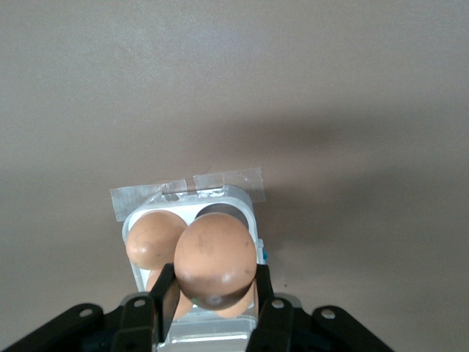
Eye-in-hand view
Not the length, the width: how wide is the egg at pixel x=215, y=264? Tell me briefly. A grasp on the egg at pixel x=215, y=264 requires a jaw opening of about 4.1 centimeters.
